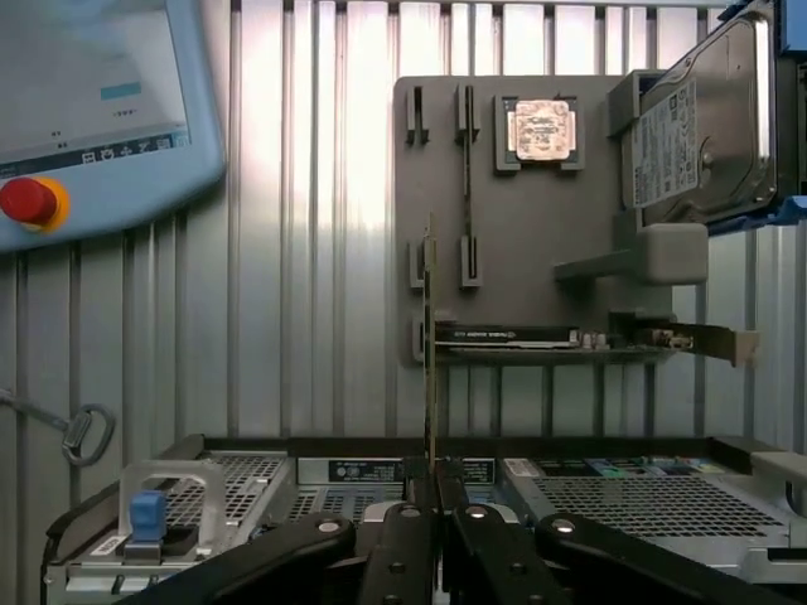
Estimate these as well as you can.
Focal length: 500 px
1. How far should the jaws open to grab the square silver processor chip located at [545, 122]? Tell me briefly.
The width across the square silver processor chip located at [545, 122] works out to 0.042 m.
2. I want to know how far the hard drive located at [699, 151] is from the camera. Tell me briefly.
Along the camera's viewing axis, the hard drive located at [699, 151] is 0.272 m out.
